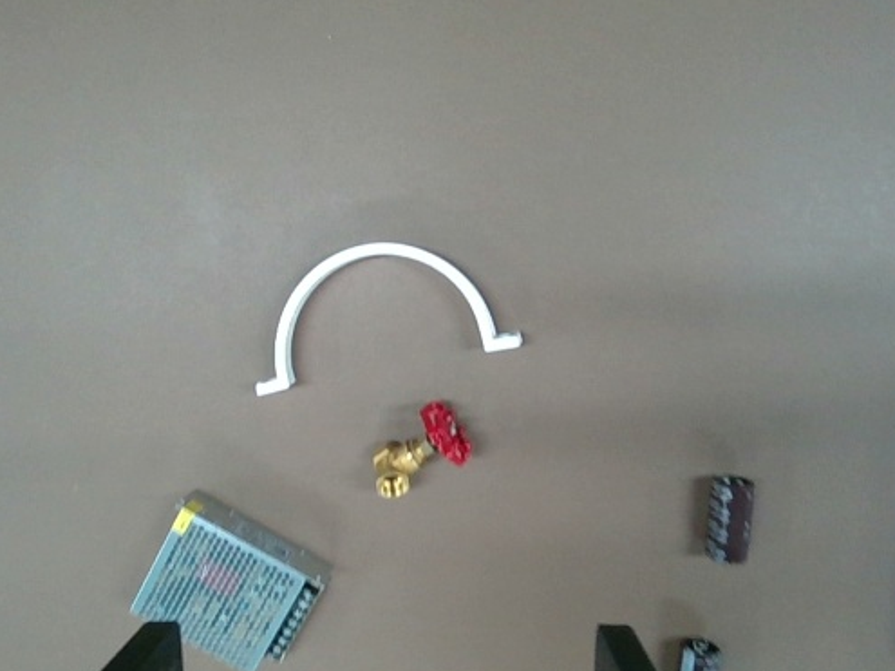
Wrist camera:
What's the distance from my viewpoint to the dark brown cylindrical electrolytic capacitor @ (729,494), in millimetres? About 512 millimetres
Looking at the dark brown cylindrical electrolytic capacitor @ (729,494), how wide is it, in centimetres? About 3.0 centimetres
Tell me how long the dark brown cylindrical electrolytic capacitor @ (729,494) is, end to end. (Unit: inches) About 2.6 inches
